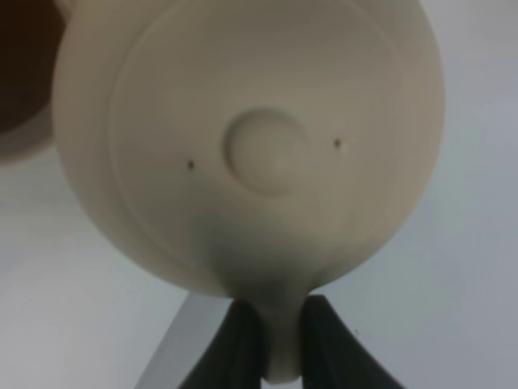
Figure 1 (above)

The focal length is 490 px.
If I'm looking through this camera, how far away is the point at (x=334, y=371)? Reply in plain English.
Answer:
Looking through the camera, the point at (x=334, y=371) is about 83 millimetres away.
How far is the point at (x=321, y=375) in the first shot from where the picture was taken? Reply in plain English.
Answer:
In camera coordinates, the point at (x=321, y=375) in the first shot has a depth of 88 millimetres.
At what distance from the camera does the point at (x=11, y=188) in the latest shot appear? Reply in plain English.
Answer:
The image puts the point at (x=11, y=188) in the latest shot at a depth of 215 millimetres.
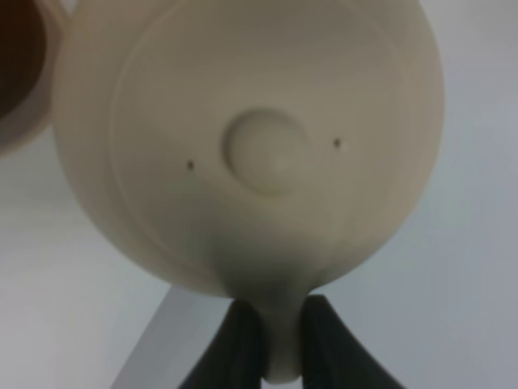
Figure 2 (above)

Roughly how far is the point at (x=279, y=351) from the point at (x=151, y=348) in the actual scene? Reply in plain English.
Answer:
The point at (x=151, y=348) lies at a distance from the point at (x=279, y=351) of about 323 millimetres.
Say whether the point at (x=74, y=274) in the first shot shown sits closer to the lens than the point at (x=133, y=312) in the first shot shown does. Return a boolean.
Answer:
true
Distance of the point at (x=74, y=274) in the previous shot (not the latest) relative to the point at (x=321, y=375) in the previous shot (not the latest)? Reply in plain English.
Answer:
Straight-line distance, the point at (x=321, y=375) in the previous shot (not the latest) to the point at (x=74, y=274) in the previous shot (not the latest): 220 millimetres.
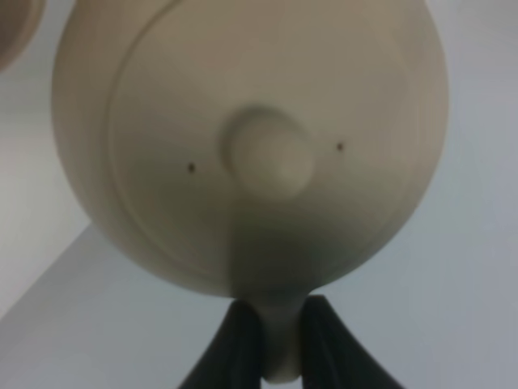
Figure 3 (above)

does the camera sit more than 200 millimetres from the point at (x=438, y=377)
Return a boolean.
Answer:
true
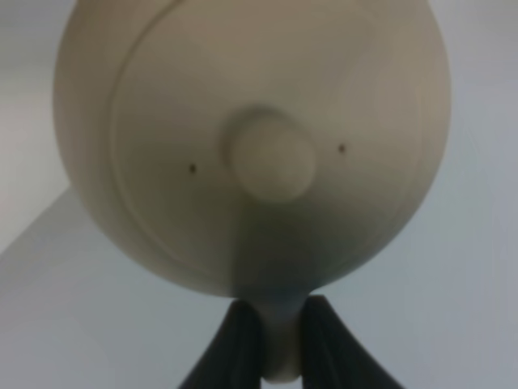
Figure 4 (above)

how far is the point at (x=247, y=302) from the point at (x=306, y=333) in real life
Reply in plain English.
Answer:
Measured in 3D, the distance from the point at (x=306, y=333) to the point at (x=247, y=302) is 18 millimetres.
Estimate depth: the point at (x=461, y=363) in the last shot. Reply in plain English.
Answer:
The range from the camera to the point at (x=461, y=363) in the last shot is 435 millimetres.
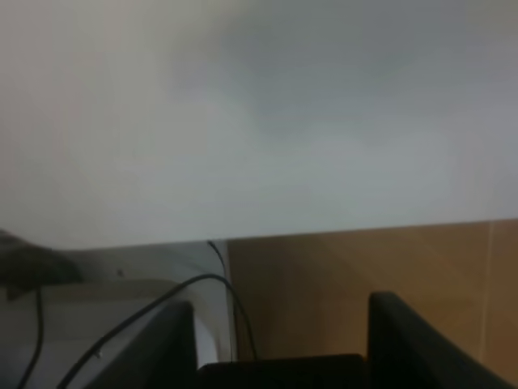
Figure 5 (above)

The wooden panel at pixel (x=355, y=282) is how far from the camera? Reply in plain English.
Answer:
From where the picture was taken, the wooden panel at pixel (x=355, y=282) is about 904 millimetres away.
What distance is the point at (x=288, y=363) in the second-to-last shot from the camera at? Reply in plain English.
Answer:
Along the camera's viewing axis, the point at (x=288, y=363) in the second-to-last shot is 110 millimetres out.
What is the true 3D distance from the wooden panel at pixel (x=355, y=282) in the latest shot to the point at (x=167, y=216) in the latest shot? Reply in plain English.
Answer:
The estimated distance from the point at (x=167, y=216) in the latest shot to the wooden panel at pixel (x=355, y=282) in the latest shot is 702 millimetres.
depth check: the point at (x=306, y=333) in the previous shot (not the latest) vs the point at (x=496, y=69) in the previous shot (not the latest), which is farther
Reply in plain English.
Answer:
Between the point at (x=496, y=69) in the previous shot (not the latest) and the point at (x=306, y=333) in the previous shot (not the latest), the one that lies farther from the camera is the point at (x=496, y=69) in the previous shot (not the latest).
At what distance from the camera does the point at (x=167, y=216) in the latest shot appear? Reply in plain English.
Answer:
The point at (x=167, y=216) in the latest shot appears at a camera distance of 254 millimetres.
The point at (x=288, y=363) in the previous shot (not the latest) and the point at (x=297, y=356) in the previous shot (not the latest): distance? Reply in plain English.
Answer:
distance from the point at (x=288, y=363) in the previous shot (not the latest) to the point at (x=297, y=356) in the previous shot (not the latest) is roughly 3 millimetres
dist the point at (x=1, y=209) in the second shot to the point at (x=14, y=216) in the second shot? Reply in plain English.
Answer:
In the real scene, the point at (x=1, y=209) in the second shot and the point at (x=14, y=216) in the second shot are separated by 8 millimetres, point to point.
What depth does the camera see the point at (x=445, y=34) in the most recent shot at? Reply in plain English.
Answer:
The depth of the point at (x=445, y=34) in the most recent shot is 229 millimetres.
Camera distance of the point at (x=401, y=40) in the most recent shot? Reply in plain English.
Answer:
The point at (x=401, y=40) in the most recent shot appears at a camera distance of 228 millimetres.
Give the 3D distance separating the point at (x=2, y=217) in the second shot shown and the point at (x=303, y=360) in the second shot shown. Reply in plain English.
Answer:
As the crow flies, the point at (x=2, y=217) in the second shot shown to the point at (x=303, y=360) in the second shot shown is 175 millimetres.
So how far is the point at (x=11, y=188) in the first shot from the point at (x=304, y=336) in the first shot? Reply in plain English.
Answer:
In the real scene, the point at (x=11, y=188) in the first shot and the point at (x=304, y=336) in the first shot are separated by 164 millimetres, point to point.
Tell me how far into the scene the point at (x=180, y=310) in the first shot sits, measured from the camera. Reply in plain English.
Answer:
The distance from the camera to the point at (x=180, y=310) in the first shot is 392 millimetres.
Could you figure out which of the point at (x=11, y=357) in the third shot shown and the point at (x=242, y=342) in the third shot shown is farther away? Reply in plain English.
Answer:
Of the point at (x=11, y=357) in the third shot shown and the point at (x=242, y=342) in the third shot shown, the camera is farther from the point at (x=11, y=357) in the third shot shown.
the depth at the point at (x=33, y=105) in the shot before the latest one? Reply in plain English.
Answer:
From where the picture was taken, the point at (x=33, y=105) in the shot before the latest one is about 254 millimetres away.
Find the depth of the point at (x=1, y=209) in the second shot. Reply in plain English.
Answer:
The depth of the point at (x=1, y=209) in the second shot is 222 millimetres.
